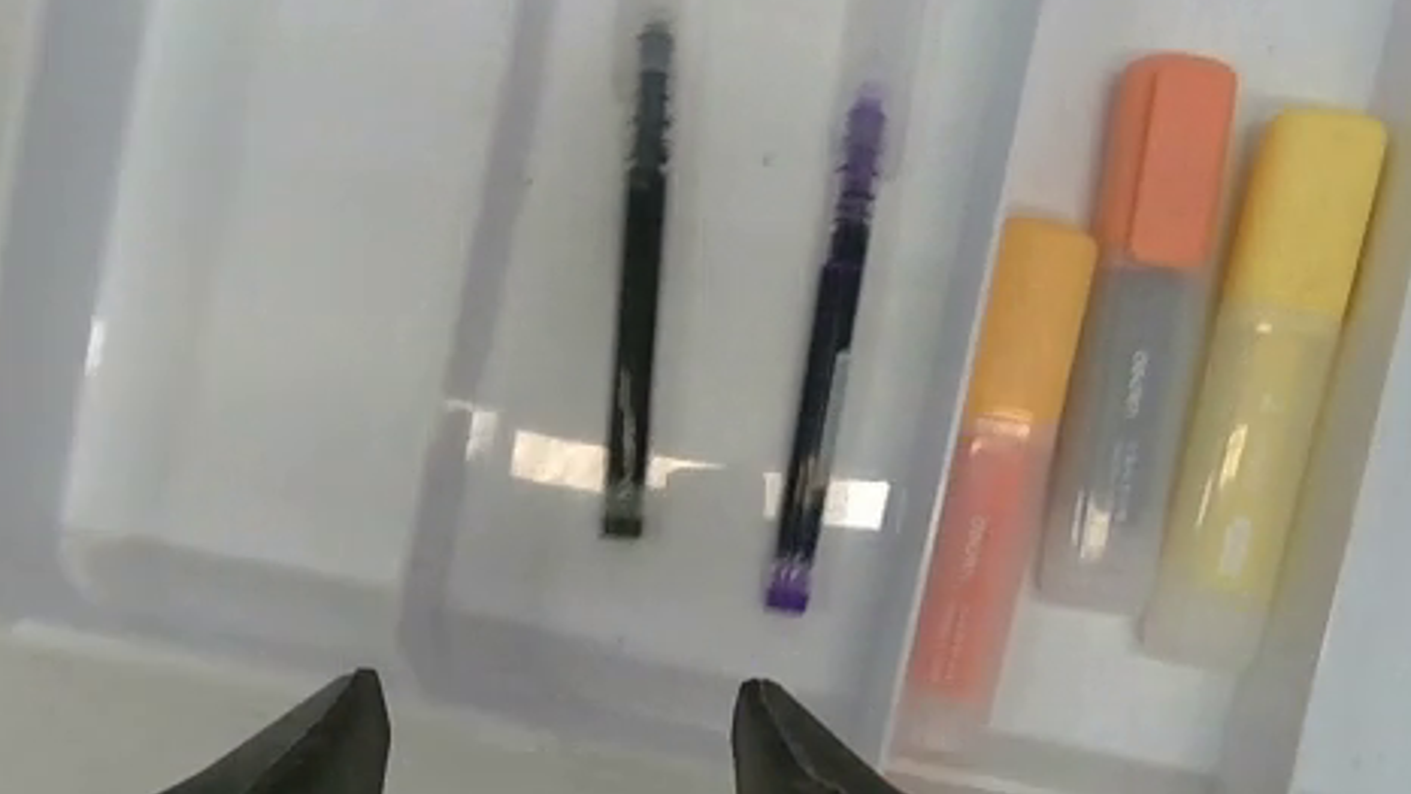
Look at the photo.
[request] Determine the physical width of the yellow marker at [1321, 156].
1. 0.4 inches
2. 0.9 inches
3. 1.9 inches
4. 0.2 inches
[reply] 2
[request] From end to end, how long is the yellow marker at [1321, 156]?
1. 3.1 inches
2. 6.8 inches
3. 4.6 inches
[reply] 3
[request] how long the orange marker at [1046, 262] in real life
1. 1.3 inches
2. 2.4 inches
3. 8.2 inches
4. 4.4 inches
[reply] 4
